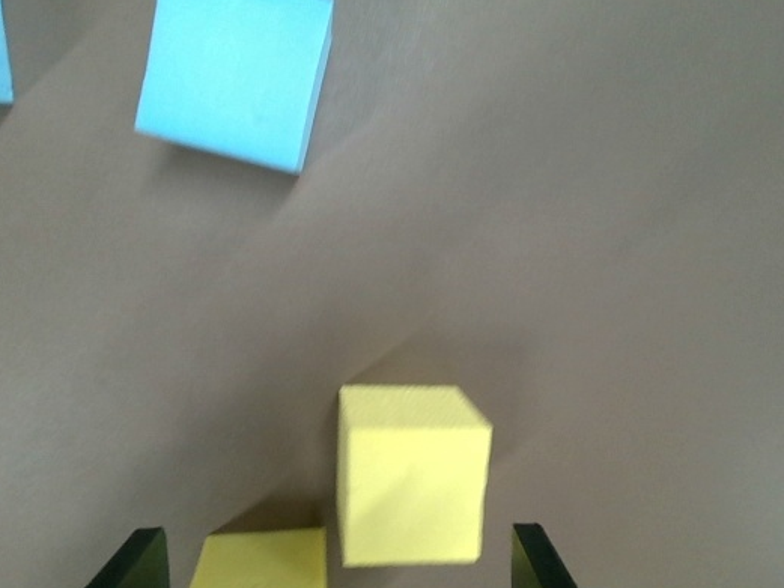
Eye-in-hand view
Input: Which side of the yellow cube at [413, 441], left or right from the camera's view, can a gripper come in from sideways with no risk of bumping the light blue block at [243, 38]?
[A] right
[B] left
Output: A
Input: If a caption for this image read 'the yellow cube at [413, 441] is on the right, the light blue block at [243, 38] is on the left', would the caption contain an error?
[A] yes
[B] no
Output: B
